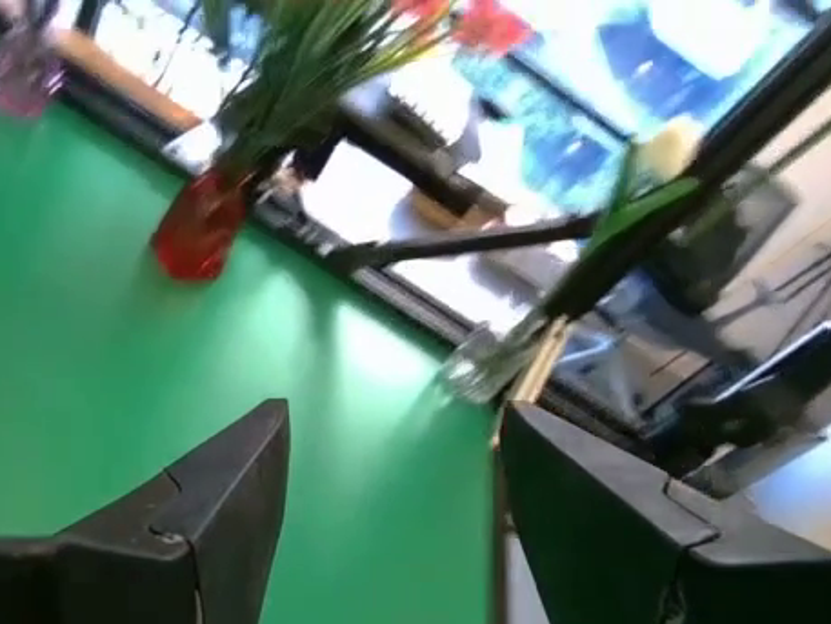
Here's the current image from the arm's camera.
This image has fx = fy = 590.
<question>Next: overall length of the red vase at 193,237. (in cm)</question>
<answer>9.9 cm</answer>
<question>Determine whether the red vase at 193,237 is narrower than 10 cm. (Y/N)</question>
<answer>Y</answer>
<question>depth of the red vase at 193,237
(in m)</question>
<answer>0.497 m</answer>
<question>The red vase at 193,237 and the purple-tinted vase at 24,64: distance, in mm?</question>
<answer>232 mm</answer>
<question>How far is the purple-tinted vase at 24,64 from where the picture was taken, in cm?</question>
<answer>52.9 cm</answer>
